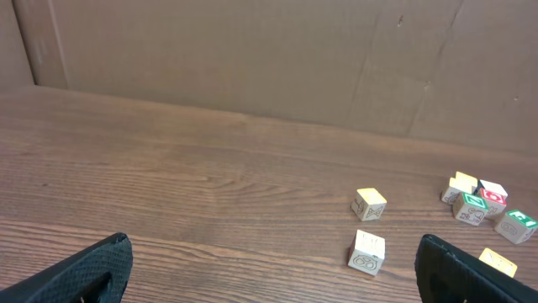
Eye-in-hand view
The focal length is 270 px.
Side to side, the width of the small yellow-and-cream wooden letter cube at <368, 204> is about 0.04 m.
